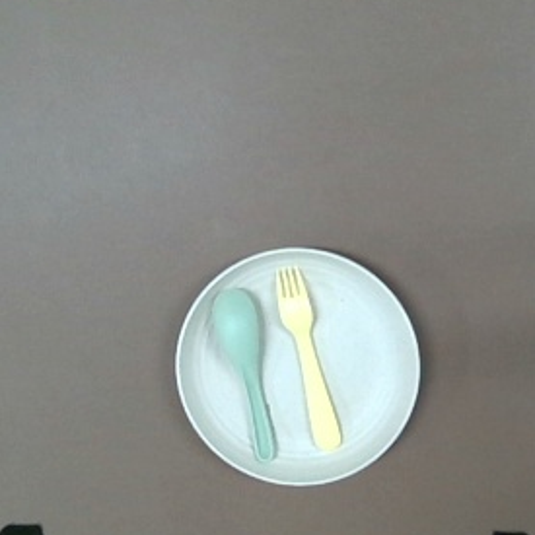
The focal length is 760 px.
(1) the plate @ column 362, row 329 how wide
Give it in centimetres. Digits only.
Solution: 20.2
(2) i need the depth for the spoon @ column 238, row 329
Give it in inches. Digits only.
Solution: 24.2
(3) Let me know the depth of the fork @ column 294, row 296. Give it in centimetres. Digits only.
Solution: 62.1
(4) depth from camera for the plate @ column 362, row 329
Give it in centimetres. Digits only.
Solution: 63.0
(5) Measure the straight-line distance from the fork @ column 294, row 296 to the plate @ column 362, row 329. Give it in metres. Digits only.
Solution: 0.063
